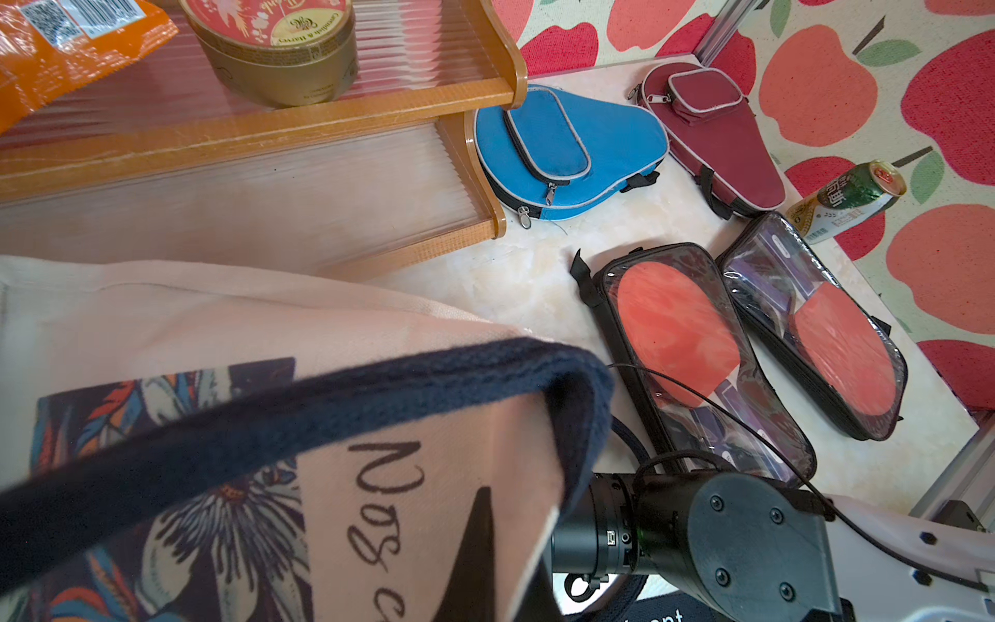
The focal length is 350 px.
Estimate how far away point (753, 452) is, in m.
0.361
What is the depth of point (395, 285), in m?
0.368
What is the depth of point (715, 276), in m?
0.423
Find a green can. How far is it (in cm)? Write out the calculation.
Location: (865, 191)
Edge pixels: (834, 180), (860, 222)
Apparent span = sqrt((860 - 834)^2 + (222 - 180)^2) = 49 px
Actual span ≈ 6.2 cm
Depth = focal length * actual span / apparent span = 350 * 6.2 / 49 = 44.3 cm
